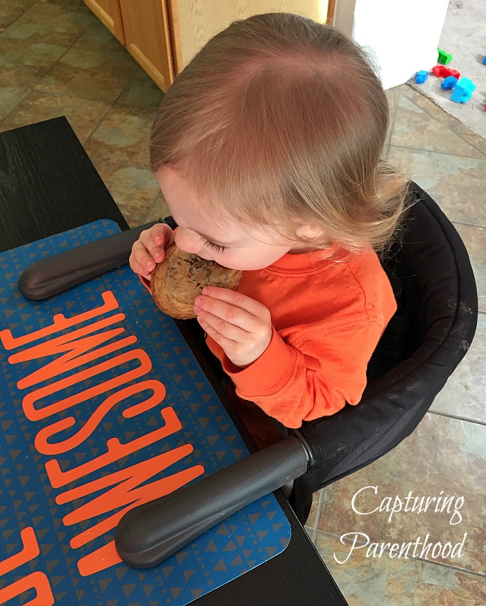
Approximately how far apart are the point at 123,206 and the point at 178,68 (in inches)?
22.3

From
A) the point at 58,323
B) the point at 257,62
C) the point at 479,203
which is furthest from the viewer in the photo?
the point at 479,203

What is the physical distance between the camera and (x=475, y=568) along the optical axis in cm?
115

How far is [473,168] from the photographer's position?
196 centimetres

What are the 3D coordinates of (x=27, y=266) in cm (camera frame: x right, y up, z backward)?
(-33, 5, -82)

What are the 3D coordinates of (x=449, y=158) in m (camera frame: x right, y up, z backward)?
(0.76, 0.53, -1.99)

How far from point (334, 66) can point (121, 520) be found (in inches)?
20.6

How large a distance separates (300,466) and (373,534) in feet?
2.34

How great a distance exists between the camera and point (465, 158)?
1987 mm

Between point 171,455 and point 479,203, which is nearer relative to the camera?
point 171,455

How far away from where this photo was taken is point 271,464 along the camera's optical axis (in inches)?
23.1

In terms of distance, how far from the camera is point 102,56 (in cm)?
250

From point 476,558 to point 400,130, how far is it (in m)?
1.52

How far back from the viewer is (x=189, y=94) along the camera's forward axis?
58 centimetres

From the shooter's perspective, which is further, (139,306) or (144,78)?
(144,78)

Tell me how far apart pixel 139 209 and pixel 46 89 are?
89 cm

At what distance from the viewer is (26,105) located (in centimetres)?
224

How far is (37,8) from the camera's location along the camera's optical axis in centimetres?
281

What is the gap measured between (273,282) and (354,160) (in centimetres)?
22

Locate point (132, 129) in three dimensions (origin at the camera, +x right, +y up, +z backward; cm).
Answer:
(-44, 69, -215)

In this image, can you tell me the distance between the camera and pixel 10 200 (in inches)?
34.9

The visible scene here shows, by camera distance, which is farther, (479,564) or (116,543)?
(479,564)

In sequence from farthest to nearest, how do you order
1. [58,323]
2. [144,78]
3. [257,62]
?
[144,78], [58,323], [257,62]
